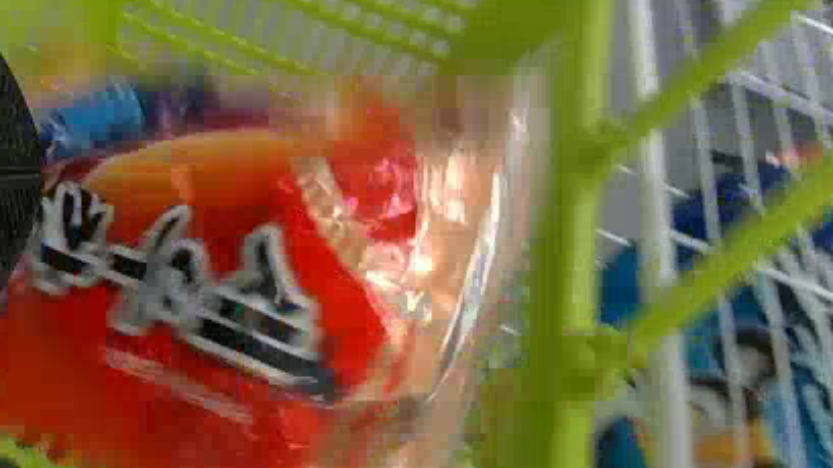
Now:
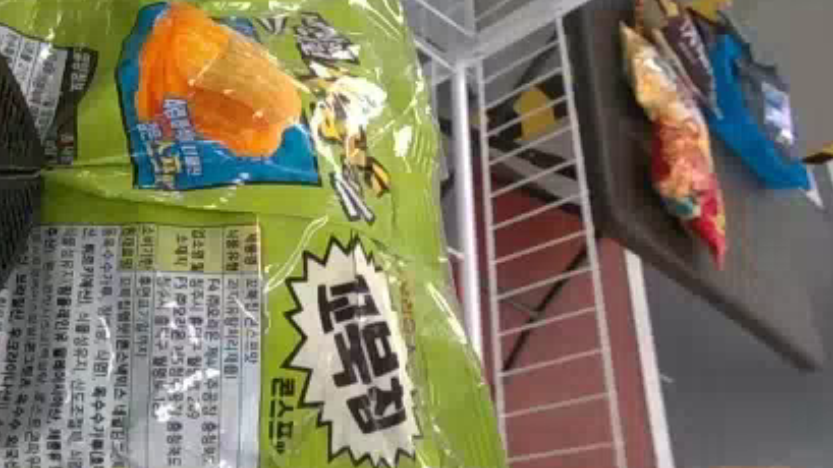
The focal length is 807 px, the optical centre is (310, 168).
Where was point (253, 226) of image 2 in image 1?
out of view
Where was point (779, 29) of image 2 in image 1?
out of view
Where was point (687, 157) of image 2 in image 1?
out of view
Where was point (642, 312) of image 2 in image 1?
out of view
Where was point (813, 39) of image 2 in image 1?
out of view
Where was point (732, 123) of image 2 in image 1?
out of view
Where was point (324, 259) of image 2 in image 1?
out of view
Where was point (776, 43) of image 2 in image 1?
out of view
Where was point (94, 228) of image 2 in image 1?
out of view
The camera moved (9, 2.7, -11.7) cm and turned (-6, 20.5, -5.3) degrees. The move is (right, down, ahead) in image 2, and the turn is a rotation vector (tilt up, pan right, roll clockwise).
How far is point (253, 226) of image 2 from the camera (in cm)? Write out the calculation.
In image 1: out of view, so can't triangulate
Depth by eye: about 19.7 cm
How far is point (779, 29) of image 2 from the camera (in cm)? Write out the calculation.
In image 1: out of view, so can't triangulate
Depth by eye: about 188.2 cm
